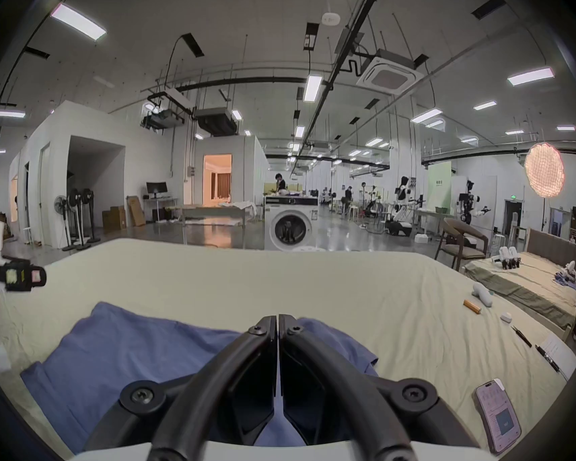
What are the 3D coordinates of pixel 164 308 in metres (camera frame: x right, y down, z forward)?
(-0.320, 0.203, 0.402)

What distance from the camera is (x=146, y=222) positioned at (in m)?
4.912

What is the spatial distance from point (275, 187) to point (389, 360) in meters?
7.853

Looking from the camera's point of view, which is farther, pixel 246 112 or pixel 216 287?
pixel 246 112

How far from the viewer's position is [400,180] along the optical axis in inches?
244.72

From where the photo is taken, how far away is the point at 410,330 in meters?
0.356

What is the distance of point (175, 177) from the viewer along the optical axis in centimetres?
585.4

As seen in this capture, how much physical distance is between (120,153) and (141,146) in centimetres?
82.2

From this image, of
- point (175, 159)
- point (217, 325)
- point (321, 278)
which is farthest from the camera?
point (175, 159)

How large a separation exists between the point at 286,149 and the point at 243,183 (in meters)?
3.371

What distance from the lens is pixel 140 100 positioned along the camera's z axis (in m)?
4.733

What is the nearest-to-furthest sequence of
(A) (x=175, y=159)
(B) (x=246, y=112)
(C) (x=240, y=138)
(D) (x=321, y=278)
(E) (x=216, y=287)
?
(E) (x=216, y=287)
(D) (x=321, y=278)
(A) (x=175, y=159)
(C) (x=240, y=138)
(B) (x=246, y=112)

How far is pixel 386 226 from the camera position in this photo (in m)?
4.603

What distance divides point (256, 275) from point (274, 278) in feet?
0.225

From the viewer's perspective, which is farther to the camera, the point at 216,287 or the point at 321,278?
the point at 321,278

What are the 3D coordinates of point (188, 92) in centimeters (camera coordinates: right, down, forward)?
(-344.8, -490.6, 498.5)

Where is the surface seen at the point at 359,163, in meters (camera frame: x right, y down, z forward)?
(3.184, -2.981, 7.854)

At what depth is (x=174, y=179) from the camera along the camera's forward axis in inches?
230.32

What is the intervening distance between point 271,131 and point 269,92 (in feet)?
7.184

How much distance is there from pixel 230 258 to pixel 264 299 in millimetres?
391

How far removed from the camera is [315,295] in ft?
1.788

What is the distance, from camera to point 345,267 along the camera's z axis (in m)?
0.782

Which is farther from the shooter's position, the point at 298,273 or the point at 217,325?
the point at 298,273
